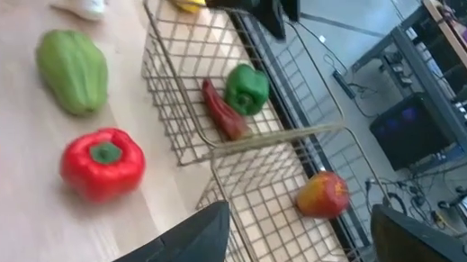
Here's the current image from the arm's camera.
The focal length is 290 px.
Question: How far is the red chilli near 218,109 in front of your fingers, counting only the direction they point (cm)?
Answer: Roughly 37.6 cm.

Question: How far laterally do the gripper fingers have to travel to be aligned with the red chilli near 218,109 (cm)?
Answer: Around 10.5 cm to the left.

